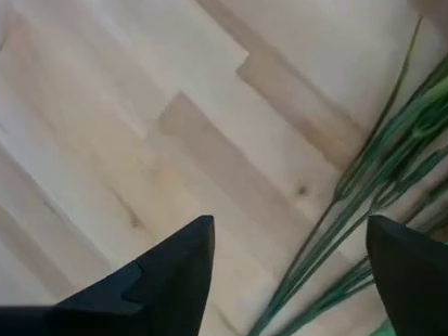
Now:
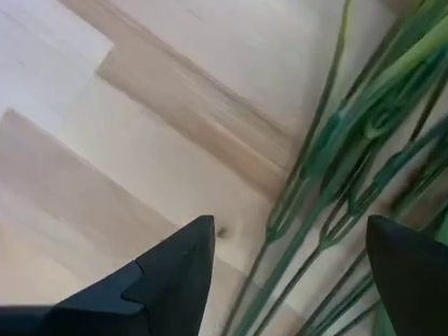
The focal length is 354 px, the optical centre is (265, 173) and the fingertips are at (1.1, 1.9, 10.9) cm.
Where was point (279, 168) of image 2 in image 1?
[350, 151]
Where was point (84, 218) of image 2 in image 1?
[214, 169]
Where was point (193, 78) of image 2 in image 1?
[299, 84]
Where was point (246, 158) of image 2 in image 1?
[329, 143]
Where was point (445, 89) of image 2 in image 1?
out of view
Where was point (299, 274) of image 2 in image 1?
[352, 229]
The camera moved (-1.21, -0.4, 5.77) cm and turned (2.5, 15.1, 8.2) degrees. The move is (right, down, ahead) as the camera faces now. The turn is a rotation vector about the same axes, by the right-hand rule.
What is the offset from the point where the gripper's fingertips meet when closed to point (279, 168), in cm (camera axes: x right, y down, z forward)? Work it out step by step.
In image 1: (350, 151)
Lens distortion: small
With the camera's turn undone = (350, 151) rotated by (-2.5, -15.1, -8.2) degrees = (253, 162)
Parallax in x = 253 - 279 = -26 px
Pixels from centre = 253 - 265 = -12 px
Depth = (focal length * move right - pixels from centre * move ahead) / parallax = (354 * (-1.21) - (-12) * 5.77) / (-26) = (-428.34 - (-69.24)) / (-26) = -359.1 / (-26) = 13.8 cm
Right of the camera = (x - centre x) * depth / focal length = (279 - 265) * 13.8 / 354 = 0.5 cm
Down from the camera = (y - centre y) * depth / focal length = (168 - 173) * 13.8 / 354 = -0.2 cm
Offset = (right, down, depth) - fingertips = (0.5, -0.2, 13.8) - (1.1, 1.9, 10.9) = (-0.6, -2.1, 2.9) cm
Would closing now pinch that exact spot? no
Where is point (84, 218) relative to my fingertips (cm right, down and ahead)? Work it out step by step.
In image 1: (214, 169)
Lens distortion: small
With the camera's turn undone = (214, 169) rotated by (-2.5, -15.1, -8.2) degrees = (114, 200)
Parallax in x = 114 - 84 = 30 px
Pixels from centre = 114 - 265 = -151 px
Depth = (focal length * move right - pixels from centre * move ahead) / parallax = (354 * (-1.21) - (-151) * 5.77) / 30 = (-428.34 - (-871.27)) / 30 = 442.93 / 30 = 14.8 cm
Right of the camera = (x - centre x) * depth / focal length = (84 - 265) * 14.8 / 354 = -7.6 cm
Down from the camera = (y - centre y) * depth / focal length = (218 - 173) * 14.8 / 354 = 1.9 cm
Offset = (right, down, depth) - fingertips = (-7.6, 1.9, 14.8) - (1.1, 1.9, 10.9) = (-8.7, 0.0, 3.9) cm
Would closing now pinch that exact spot? no
